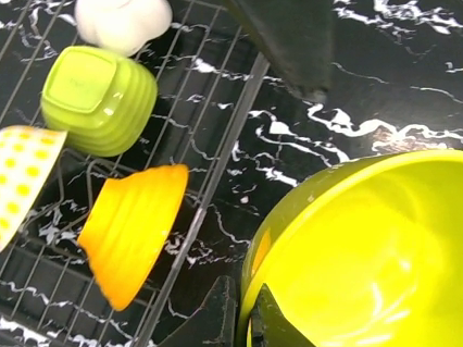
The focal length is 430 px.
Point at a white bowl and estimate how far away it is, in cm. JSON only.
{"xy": [124, 8], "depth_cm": 40.0}
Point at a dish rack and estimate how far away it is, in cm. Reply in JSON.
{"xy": [219, 133], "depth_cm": 42.7}
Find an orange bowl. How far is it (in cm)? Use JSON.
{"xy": [132, 231], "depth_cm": 29.8}
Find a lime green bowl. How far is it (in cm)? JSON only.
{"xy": [99, 98], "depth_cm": 37.1}
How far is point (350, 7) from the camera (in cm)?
43.9
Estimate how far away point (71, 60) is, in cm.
38.2
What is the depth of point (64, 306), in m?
0.41
